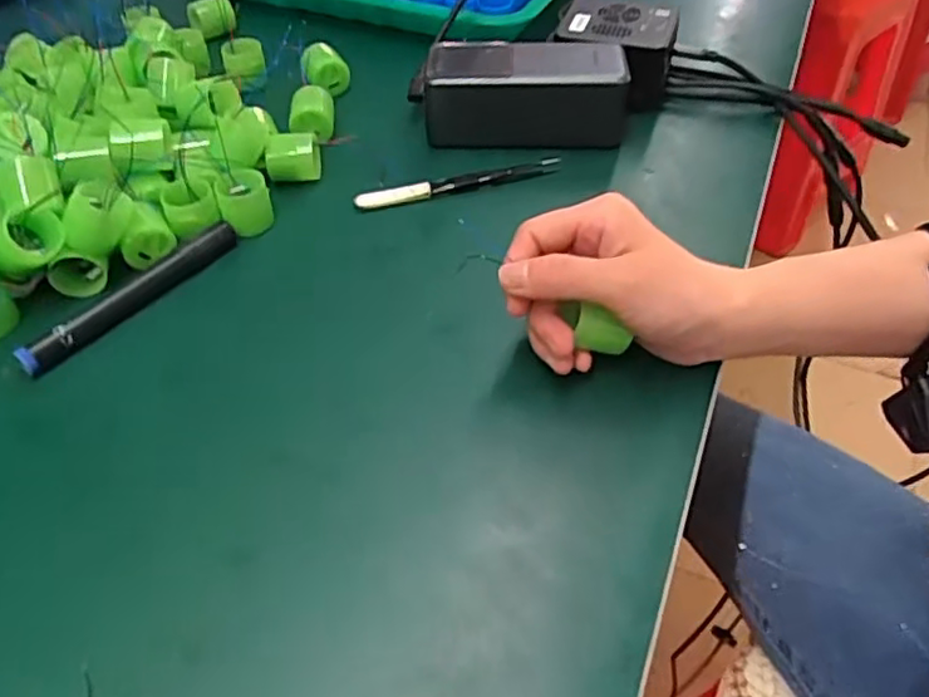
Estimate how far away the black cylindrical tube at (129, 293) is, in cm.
39.0
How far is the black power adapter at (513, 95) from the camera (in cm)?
48.7
